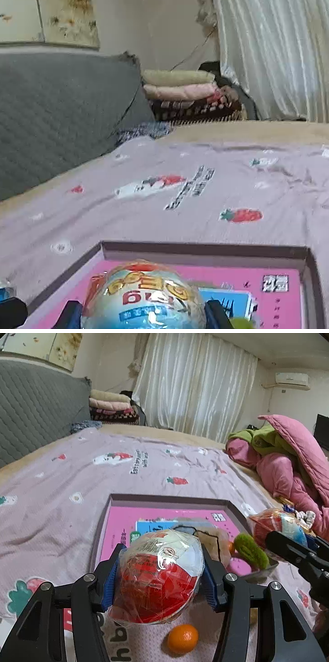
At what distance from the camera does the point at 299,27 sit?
2.28 m

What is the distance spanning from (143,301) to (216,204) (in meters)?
0.47

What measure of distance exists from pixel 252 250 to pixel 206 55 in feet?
8.83

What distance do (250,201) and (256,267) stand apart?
22.6cm

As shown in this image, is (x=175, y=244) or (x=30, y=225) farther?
(x=30, y=225)

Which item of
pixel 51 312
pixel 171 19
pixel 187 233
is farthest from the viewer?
pixel 171 19

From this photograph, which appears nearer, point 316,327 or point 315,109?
point 316,327

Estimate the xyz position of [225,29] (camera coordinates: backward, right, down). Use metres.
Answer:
(-2.511, 0.604, -1.379)

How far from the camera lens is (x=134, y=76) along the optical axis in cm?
190.4

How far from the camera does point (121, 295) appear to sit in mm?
90

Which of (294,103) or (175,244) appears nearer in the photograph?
(175,244)

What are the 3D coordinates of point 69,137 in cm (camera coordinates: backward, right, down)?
(-119.6, -41.5, -13.4)

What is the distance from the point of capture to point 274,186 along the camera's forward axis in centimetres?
58.7

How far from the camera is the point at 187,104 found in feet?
6.51

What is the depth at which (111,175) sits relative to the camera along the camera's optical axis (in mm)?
818

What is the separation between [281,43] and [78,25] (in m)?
1.84

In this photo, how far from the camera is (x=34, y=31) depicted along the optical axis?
4.359 feet

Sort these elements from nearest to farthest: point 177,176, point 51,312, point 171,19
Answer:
point 51,312
point 177,176
point 171,19

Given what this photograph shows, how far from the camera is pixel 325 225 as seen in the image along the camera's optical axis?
399 millimetres

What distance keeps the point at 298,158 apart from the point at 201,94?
50.61 inches

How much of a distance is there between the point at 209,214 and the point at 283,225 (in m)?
0.14

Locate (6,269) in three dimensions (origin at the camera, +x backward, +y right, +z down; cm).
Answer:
(-38.8, -26.5, 16.4)

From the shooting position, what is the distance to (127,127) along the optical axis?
1.66 meters
